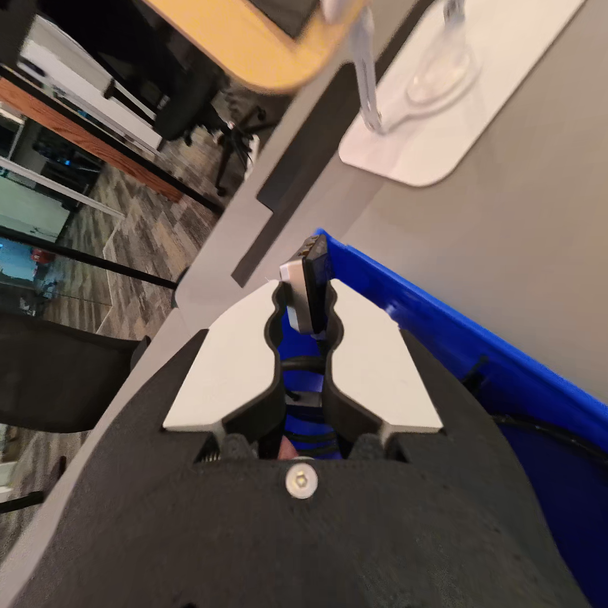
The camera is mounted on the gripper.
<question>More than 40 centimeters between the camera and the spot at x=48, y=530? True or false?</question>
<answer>true</answer>
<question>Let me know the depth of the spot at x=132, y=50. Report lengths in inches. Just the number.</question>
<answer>54.8</answer>
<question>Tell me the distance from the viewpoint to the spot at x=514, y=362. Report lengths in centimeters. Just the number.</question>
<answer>12.3</answer>
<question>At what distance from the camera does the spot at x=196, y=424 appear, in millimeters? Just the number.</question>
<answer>62</answer>
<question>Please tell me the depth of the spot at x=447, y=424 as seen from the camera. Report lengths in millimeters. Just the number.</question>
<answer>63</answer>
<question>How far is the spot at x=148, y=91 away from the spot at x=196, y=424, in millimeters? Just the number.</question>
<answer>2166</answer>
